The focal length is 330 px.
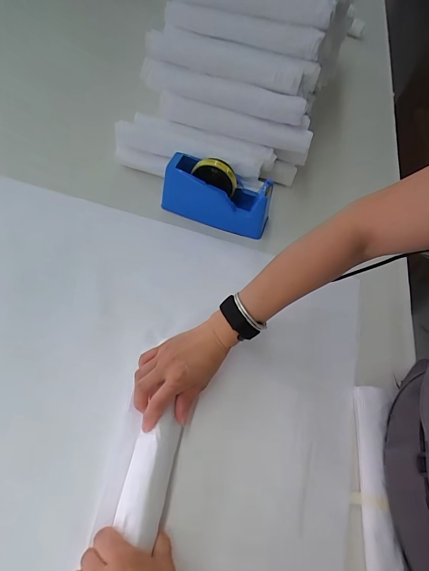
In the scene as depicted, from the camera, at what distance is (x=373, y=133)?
131.8 cm

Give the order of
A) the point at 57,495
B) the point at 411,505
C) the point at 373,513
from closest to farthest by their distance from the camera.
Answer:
the point at 411,505
the point at 373,513
the point at 57,495

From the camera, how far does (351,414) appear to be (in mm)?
432

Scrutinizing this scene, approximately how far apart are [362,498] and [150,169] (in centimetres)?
60.8

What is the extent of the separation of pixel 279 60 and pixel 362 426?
21.64 inches

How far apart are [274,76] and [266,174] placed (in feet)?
0.515

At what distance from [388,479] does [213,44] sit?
0.654 m

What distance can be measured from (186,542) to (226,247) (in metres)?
0.412

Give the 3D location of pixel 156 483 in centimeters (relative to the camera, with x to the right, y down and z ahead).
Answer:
(-6.4, 22.0, 36.3)

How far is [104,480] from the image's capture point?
0.467 metres

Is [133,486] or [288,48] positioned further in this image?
[288,48]

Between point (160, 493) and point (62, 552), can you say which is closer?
point (160, 493)

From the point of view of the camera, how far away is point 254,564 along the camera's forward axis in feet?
1.127

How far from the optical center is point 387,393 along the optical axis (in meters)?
0.446

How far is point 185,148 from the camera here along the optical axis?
23.86 inches

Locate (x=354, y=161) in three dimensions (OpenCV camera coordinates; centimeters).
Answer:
(59.1, -52.5, 138.4)

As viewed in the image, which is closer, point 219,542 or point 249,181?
point 219,542

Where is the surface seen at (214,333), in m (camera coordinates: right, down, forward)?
(0.000, 0.060, 0.409)

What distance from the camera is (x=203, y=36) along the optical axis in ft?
1.724

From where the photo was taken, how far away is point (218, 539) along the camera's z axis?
354 mm

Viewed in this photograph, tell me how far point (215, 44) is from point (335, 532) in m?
0.688

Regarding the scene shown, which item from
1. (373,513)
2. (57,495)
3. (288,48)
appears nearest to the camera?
(373,513)

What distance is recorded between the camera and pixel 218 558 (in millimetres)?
346
